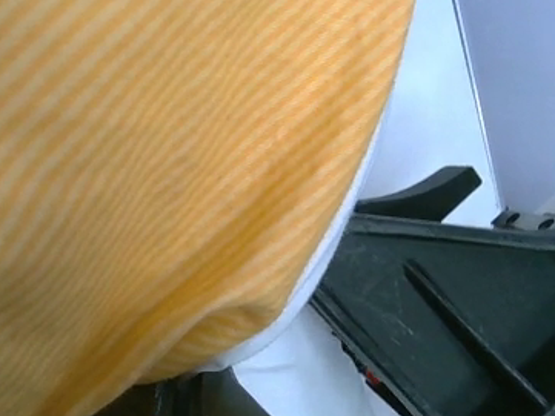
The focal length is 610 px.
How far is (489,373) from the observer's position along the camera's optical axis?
0.549 feet

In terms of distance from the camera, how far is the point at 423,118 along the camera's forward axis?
44.2cm

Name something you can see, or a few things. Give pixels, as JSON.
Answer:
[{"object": "pillowcase", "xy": [36, 129]}]

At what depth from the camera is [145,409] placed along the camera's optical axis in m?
0.090

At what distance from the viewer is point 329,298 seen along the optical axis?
15.6 cm

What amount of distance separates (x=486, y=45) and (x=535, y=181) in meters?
0.127

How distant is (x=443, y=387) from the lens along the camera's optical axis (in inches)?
6.47

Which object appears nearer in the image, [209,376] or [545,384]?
[209,376]

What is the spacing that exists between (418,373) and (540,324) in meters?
0.038

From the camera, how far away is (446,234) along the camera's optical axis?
0.162 meters

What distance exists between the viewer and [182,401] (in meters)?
0.097

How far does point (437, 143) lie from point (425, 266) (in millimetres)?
310

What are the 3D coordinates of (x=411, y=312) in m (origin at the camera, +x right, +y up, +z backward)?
(0.035, -0.028, -0.162)

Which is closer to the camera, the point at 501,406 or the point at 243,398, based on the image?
the point at 243,398

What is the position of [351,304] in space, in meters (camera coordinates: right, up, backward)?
(0.018, -0.025, -0.157)

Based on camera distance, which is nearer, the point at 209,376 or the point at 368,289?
the point at 209,376

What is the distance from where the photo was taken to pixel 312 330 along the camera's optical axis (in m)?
0.355

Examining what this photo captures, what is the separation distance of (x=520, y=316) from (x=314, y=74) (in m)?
0.094
